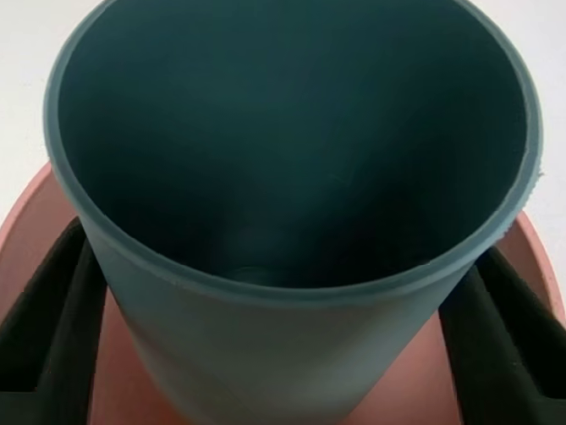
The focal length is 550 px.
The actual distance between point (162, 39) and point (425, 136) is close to 6 centimeters.
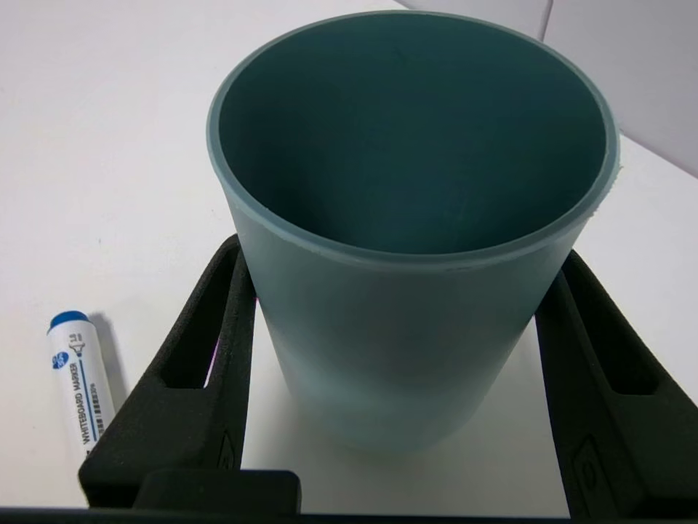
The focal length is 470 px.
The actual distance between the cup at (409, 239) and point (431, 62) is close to 6 centimeters.
